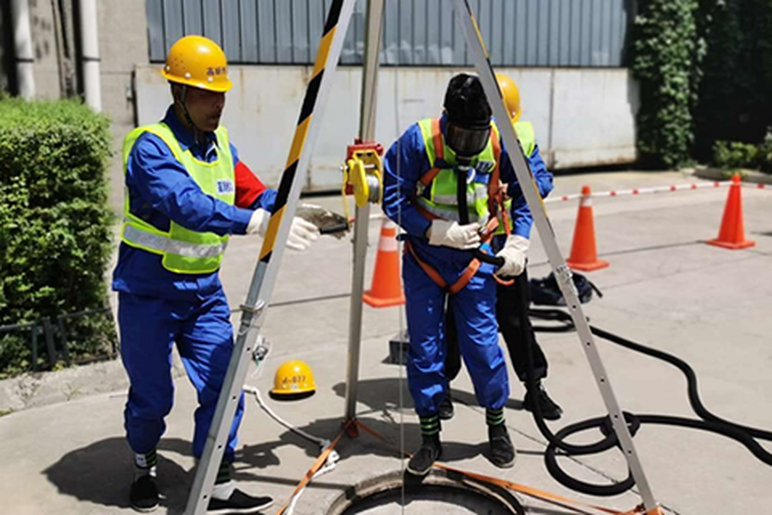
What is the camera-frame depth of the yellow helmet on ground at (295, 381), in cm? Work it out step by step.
Opposite edges: (269, 390), (315, 390)
Actual size across the view ≈ 26.0 cm
Apparent size = 315 - 269 = 46 px
Focal length ≈ 770 px
Distance from the camera = focal length · actual size / apparent size = 770 · 26.0 / 46 = 435.2 cm
